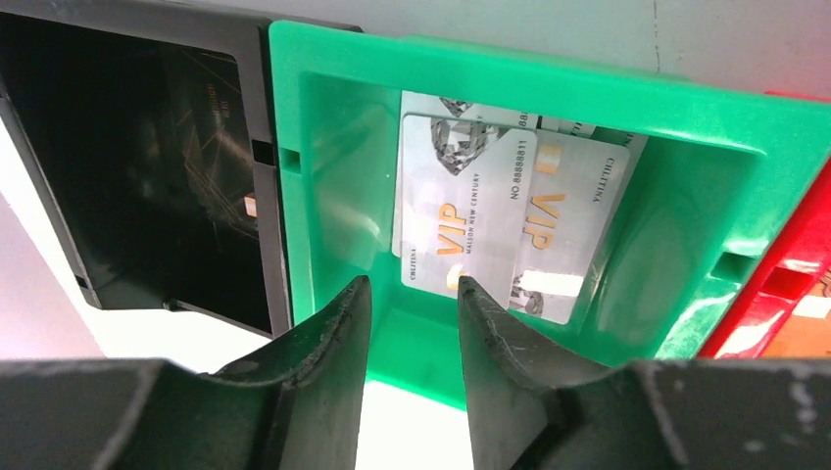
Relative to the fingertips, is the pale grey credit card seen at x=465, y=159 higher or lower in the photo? Higher
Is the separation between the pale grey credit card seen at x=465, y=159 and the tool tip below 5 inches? Yes
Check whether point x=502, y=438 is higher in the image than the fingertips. No
